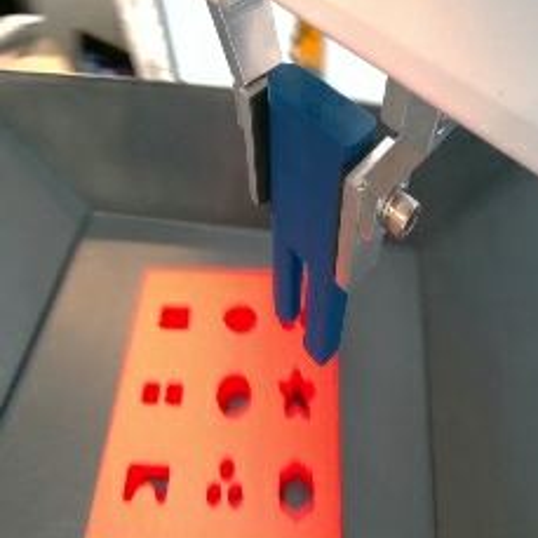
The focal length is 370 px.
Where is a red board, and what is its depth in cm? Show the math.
Position in the image: (224, 417)
Opposite edges: (114, 408), (339, 421)
Span in the image = sqrt((339 - 114)^2 + (421 - 408)^2) = 225 px
Actual span ≈ 23.0 cm
Distance = focal length * actual span / span in the image = 370 * 23.0 / 225 = 37.8 cm
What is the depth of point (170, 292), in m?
0.433
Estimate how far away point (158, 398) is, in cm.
39.5
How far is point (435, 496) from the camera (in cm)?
38.1
